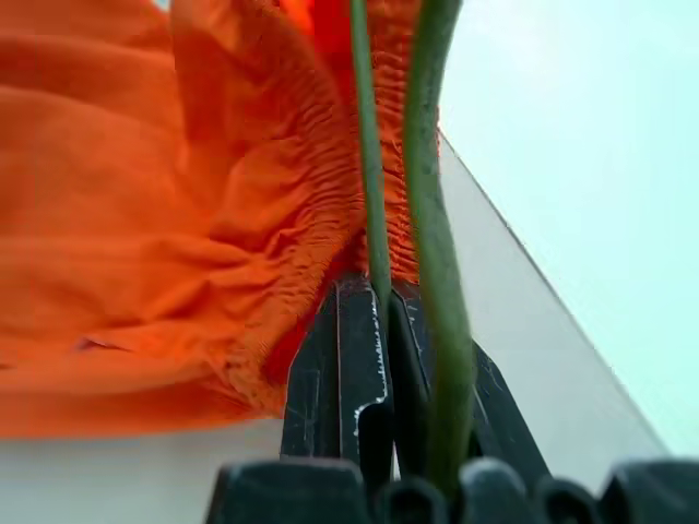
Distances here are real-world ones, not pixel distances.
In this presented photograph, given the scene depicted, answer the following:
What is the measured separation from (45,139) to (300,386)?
7.83 inches

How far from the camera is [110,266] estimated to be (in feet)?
0.547

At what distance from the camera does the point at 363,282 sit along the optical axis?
78mm

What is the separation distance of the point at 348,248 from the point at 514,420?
0.163ft

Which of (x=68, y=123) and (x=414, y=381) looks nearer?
(x=414, y=381)

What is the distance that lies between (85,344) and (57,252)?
4.7 centimetres

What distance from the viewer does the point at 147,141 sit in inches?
8.03

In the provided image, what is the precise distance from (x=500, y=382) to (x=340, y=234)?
1.94 inches

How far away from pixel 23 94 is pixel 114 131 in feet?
0.141

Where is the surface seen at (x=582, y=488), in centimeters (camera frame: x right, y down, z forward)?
(2.8, 2.7, 5.1)

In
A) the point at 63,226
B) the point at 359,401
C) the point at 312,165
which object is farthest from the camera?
the point at 63,226

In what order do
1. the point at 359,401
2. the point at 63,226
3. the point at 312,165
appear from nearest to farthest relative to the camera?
the point at 359,401 < the point at 312,165 < the point at 63,226

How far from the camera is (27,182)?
182 mm

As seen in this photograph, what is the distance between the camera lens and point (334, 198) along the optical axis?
4.13 inches

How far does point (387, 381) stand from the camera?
0.060 metres

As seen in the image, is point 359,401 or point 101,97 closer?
point 359,401

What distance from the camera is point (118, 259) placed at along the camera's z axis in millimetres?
169

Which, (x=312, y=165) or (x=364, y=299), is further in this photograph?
(x=312, y=165)

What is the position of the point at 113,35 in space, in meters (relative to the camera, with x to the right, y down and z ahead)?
(-0.122, -0.119, 0.225)

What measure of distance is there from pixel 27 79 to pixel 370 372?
23.3 centimetres

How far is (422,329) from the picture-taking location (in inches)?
2.70

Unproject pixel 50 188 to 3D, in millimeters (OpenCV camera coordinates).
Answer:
(-128, -32, 186)

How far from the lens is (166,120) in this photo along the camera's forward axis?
0.209m
